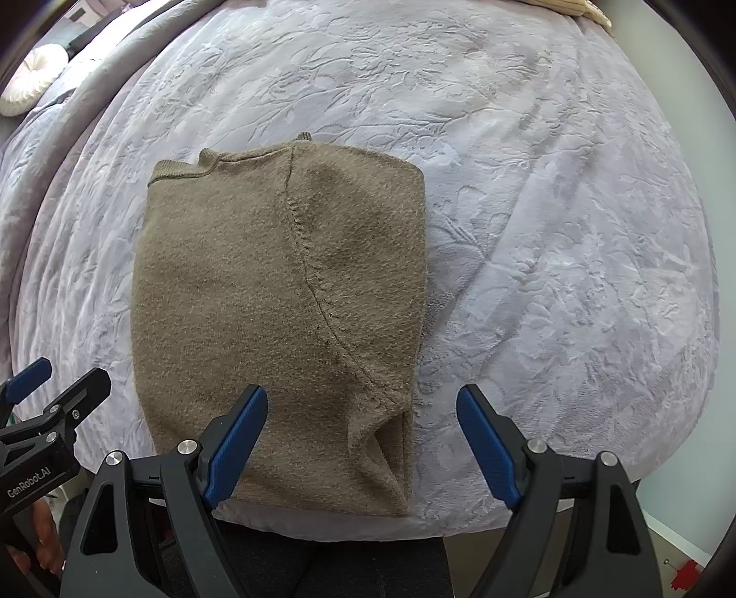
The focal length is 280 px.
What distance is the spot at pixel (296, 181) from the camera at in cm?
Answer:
About 17.1 cm from the camera.
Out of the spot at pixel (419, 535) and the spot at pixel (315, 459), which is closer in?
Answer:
It's the spot at pixel (315, 459).
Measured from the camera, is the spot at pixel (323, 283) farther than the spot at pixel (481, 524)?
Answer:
No.
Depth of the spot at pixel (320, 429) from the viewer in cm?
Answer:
Looks like 15.0 cm.
